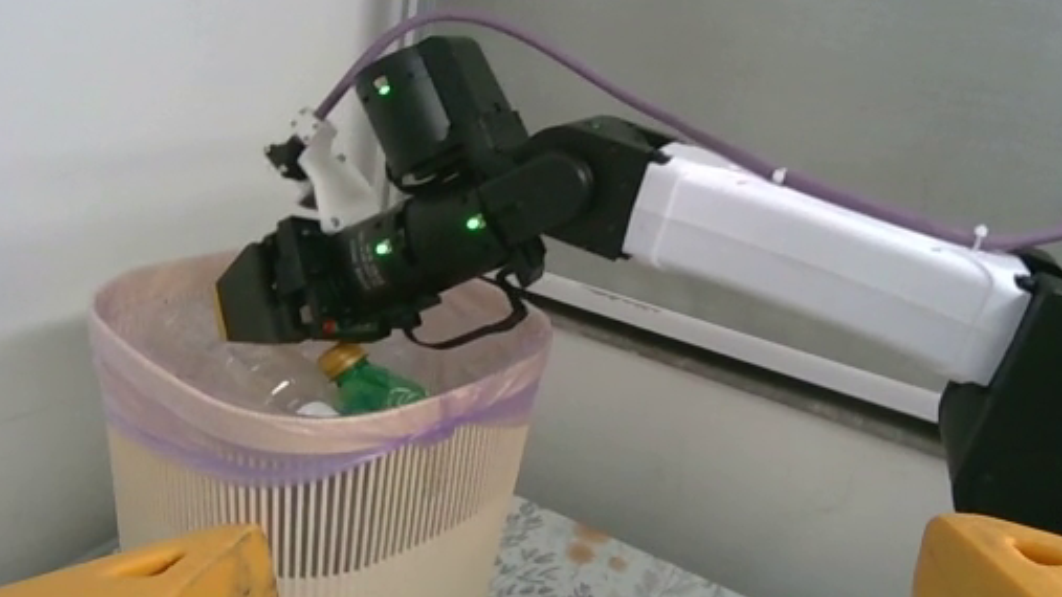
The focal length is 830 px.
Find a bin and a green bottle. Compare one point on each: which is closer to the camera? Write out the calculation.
Bin: at (380, 510), depth ~ 45.3 cm
Green bottle: at (369, 388), depth ~ 54.6 cm
Compare the depths: 45.3 < 54.6
Answer: bin
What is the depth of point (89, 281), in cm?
68.1
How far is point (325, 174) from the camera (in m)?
0.492
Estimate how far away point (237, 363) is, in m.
0.560
